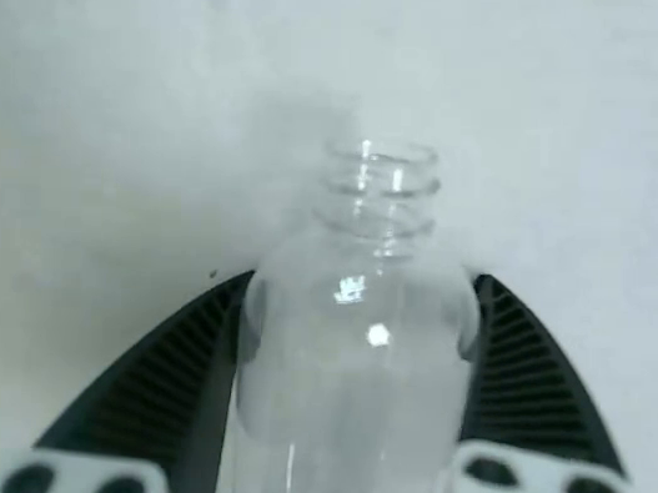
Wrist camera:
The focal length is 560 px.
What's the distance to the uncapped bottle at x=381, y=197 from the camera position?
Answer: Approximately 11.1 cm.
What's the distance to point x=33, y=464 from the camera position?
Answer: Approximately 7.6 cm.
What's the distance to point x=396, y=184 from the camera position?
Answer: Approximately 11.0 cm.
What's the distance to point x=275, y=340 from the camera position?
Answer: Approximately 12.2 cm.
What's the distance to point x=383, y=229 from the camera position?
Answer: Approximately 11.3 cm.
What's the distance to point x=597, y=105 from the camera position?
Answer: Approximately 10.7 cm.
